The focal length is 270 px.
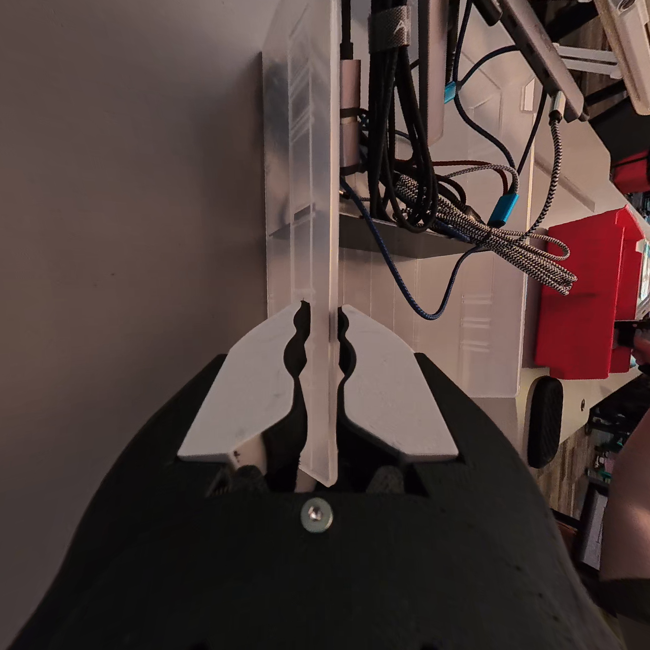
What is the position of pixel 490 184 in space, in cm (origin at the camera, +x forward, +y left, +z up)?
(28.0, -17.0, 14.5)

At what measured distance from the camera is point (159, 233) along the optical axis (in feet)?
0.551

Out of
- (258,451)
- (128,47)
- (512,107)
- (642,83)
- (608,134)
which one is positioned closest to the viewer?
(258,451)

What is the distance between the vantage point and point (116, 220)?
0.511ft

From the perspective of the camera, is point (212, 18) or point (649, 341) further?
point (649, 341)

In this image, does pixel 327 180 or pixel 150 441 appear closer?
pixel 150 441

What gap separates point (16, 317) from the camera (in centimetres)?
13.6

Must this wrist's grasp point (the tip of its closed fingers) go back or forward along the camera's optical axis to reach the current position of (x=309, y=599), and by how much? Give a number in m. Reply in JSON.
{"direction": "back", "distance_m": 0.103}

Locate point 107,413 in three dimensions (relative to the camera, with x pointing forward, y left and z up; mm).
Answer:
(159, 127, -51)

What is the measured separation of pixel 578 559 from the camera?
2.422 ft

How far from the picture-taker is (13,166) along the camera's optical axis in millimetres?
132

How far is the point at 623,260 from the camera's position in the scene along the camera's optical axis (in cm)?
59.0

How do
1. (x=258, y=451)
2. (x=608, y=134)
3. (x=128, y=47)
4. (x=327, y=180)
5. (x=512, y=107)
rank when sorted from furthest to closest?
(x=608, y=134)
(x=512, y=107)
(x=128, y=47)
(x=327, y=180)
(x=258, y=451)

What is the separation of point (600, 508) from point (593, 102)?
2.550 meters

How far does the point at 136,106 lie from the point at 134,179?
0.041 meters

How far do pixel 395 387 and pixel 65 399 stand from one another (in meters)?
0.177

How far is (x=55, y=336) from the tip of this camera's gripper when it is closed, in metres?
0.143

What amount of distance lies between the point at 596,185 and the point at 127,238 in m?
1.011

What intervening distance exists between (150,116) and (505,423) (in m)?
0.605

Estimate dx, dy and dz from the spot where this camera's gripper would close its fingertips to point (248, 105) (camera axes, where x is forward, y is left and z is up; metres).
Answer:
(0.049, 0.054, 0.146)

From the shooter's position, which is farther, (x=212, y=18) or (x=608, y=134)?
(x=608, y=134)

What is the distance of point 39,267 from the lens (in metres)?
0.139

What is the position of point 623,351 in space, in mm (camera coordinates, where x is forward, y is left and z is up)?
(549, -601, -54)

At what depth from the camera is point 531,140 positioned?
24.8 cm

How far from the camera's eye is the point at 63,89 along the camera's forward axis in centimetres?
14.0

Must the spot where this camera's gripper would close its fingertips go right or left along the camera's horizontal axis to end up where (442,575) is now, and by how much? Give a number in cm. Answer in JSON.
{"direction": "right", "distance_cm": 1.9}

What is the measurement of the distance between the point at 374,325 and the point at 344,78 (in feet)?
0.385
